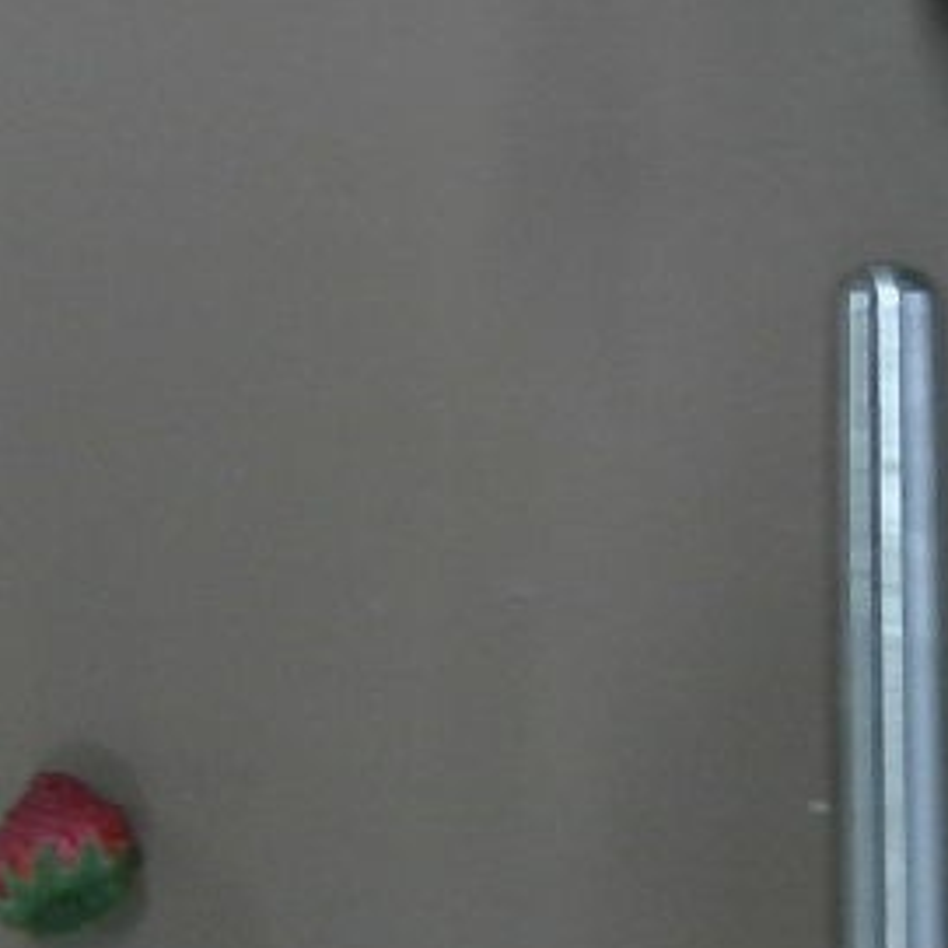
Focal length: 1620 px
To fit around the strawberry, the fingers should spread 3.2 centimeters.
Relative to the camera, the strawberry sits at a depth of 35.9 centimeters.
